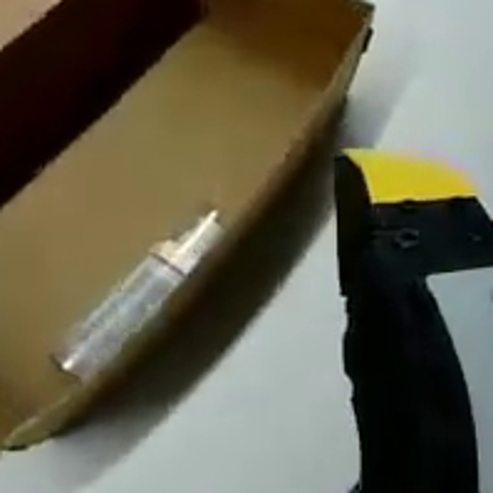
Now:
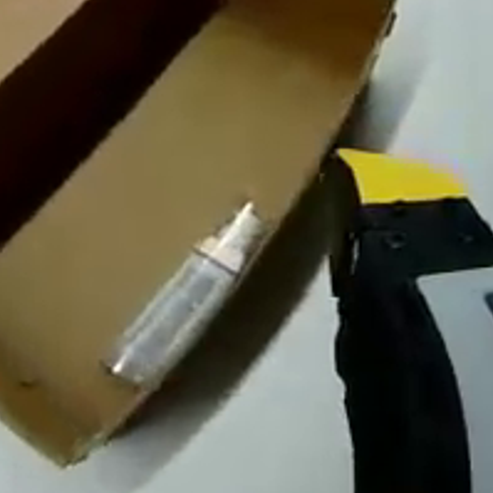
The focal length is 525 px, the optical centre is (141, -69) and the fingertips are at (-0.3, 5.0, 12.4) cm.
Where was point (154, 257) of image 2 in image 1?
[114, 256]
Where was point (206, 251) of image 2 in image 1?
[165, 255]
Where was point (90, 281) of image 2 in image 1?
[49, 276]
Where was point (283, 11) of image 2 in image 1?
[261, 21]
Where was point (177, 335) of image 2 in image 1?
[125, 336]
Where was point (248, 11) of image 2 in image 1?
[228, 20]
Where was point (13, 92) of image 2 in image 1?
out of view
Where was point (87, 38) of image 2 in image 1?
[60, 39]
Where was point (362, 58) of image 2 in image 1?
[332, 70]
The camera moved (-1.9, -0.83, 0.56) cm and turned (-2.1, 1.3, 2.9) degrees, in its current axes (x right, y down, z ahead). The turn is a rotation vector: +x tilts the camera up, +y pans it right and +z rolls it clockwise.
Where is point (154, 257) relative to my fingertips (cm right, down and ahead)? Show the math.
Same point in image 1: (114, 256)
Lens distortion: too large to triangulate
Estimated depth: about 25.7 cm
Right of the camera: about 0.7 cm
Down from the camera: about 18.6 cm
Offset = (right, down, depth) - fingertips = (0.7, 18.6, 25.7) - (-0.3, 5.0, 12.4) = (1.0, 13.6, 13.3) cm
Is that point where the fingertips would close? no
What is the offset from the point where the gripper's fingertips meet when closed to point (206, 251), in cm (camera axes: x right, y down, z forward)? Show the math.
Same point in image 1: (165, 255)
Lens distortion: too large to triangulate
Estimated depth: about 23.4 cm
Right of the camera: about 3.4 cm
Down from the camera: about 16.6 cm
Offset = (right, down, depth) - fingertips = (3.4, 16.6, 23.4) - (-0.3, 5.0, 12.4) = (3.7, 11.6, 11.0) cm
Is that point where the fingertips would close? no
